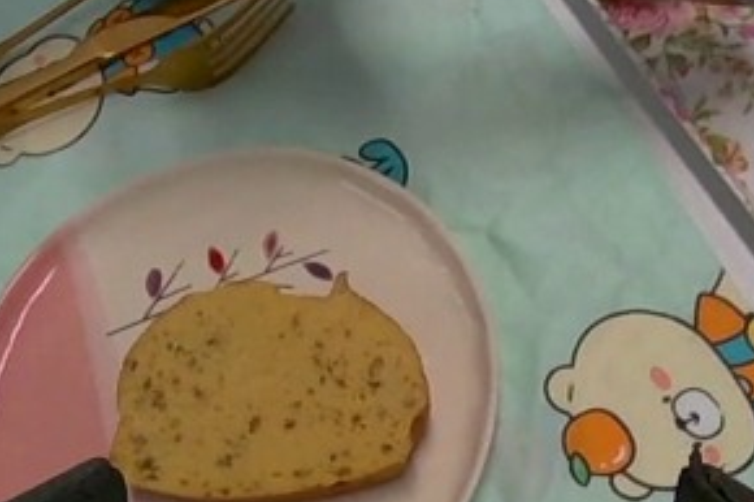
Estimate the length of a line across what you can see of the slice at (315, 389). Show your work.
Actual span: about 11.1 cm
Edge pixels: (117, 400), (426, 383)
Span in the image = sqrt((426 - 117)^2 + (400 - 383)^2) = 309 px
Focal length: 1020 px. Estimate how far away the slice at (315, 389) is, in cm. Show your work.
Depth = focal length * actual span / span in the image = 1020 * 11.1 / 309 = 36.6 cm
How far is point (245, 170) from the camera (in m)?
0.42
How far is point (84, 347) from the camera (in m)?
0.40
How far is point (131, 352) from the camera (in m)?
0.37
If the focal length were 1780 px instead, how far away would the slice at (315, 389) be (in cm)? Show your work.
Depth = focal length * actual span / span in the image = 1780 * 11.1 / 309 = 63.9 cm
